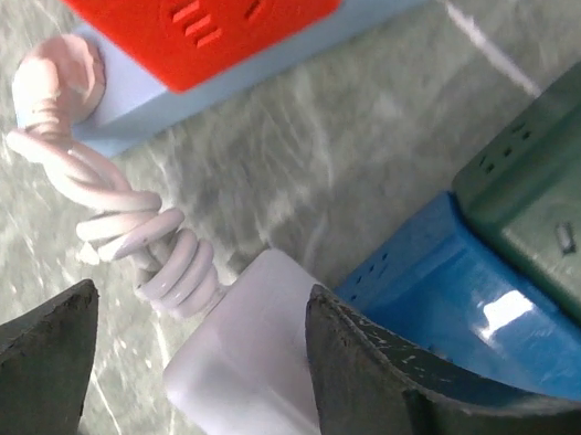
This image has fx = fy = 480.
In which direction, left or right, would the green cube socket at pixel [572, 191] travel across the frame if it were taken away from the middle?
Answer: right
In a horizontally flipped copy of this photo, is the red cube socket at pixel [192, 18] to the left or right of the green cube socket at pixel [572, 191]?
Answer: right
